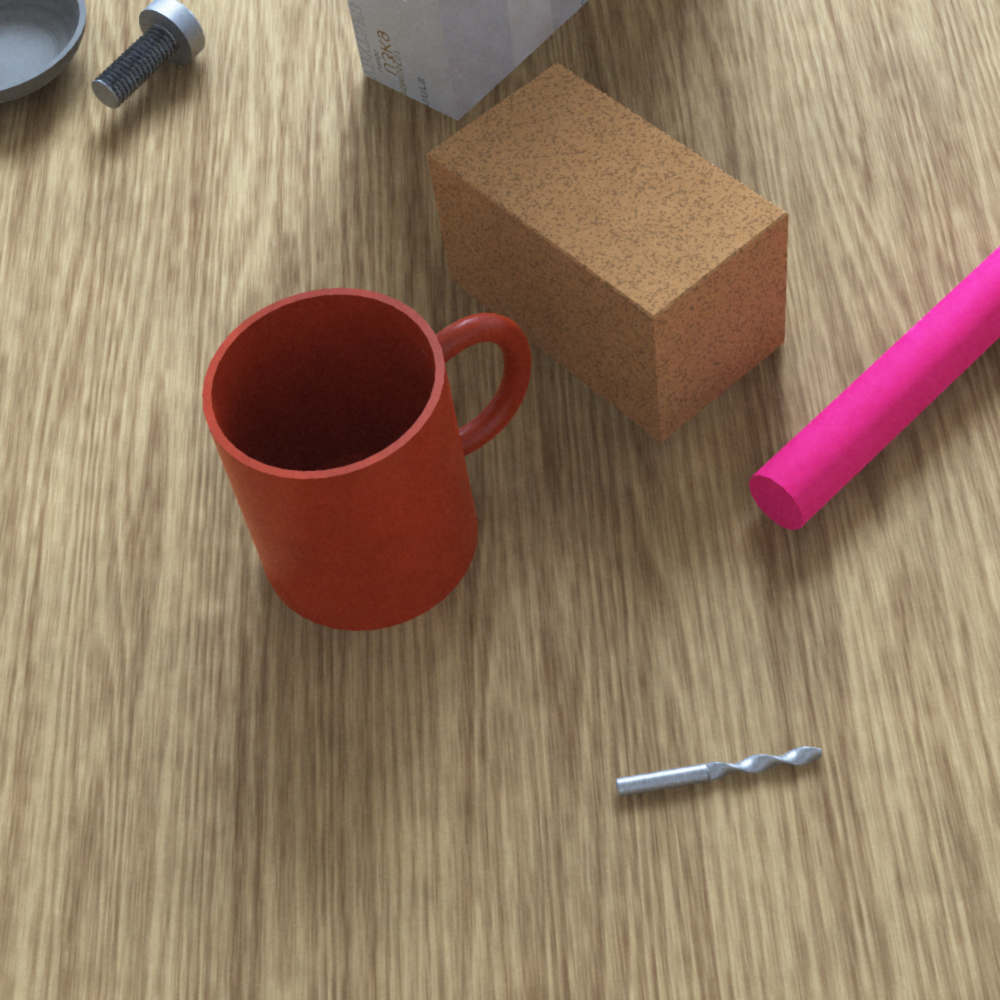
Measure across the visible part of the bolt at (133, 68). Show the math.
Actual size ≈ 5.7 cm
Edges: (101, 101), (190, 12)
Size in pixels = √((190 - 101)² + (101 - 12)²) = 126 px
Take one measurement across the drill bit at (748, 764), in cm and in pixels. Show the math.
Actual size ≈ 6.8 cm
Edges: (616, 787), (821, 752)
Size in pixels = √((821 - 616)² + (787 - 752)²) = 208 px
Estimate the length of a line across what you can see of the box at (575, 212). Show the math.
Actual size ≈ 14.3 cm
Edges: (465, 127), (763, 358)
Size in pixels = √((763 - 465)² + (358 - 127)²) = 377 px
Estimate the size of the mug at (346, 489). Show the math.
Actual size ≈ 12.0 cm
Edges: (322, 624), (382, 294)
Size in pixels = √((382 - 322)² + (624 - 294)²) = 335 px
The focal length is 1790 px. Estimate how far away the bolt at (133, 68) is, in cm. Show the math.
Depth = focal length · actual size / size in pixels = 1790 · 5.7 / 126 = 81.0 cm
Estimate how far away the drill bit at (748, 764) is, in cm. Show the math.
Depth = focal length · actual size / size in pixels = 1790 · 6.8 / 208 = 58.5 cm
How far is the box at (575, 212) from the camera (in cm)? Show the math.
Depth = focal length · actual size / size in pixels = 1790 · 14.3 / 377 = 67.9 cm
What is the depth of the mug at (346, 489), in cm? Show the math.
Depth = focal length · actual size / size in pixels = 1790 · 12.0 / 335 = 64.1 cm
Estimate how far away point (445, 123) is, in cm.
78.5
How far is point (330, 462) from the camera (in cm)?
67.8
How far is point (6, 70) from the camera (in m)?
0.83
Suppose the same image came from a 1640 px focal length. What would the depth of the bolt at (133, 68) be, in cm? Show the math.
Depth = focal length · actual size / size in pixels = 1640 · 5.7 / 126 = 74.2 cm
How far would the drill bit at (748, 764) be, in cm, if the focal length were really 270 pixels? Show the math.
Depth = focal length · actual size / size in pixels = 270 · 6.8 / 208 = 8.8 cm
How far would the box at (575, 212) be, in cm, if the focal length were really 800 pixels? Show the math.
Depth = focal length · actual size / size in pixels = 800 · 14.3 / 377 = 30.3 cm
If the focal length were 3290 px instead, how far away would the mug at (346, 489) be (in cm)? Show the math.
Depth = focal length · actual size / size in pixels = 3290 · 12.0 / 335 = 117.9 cm
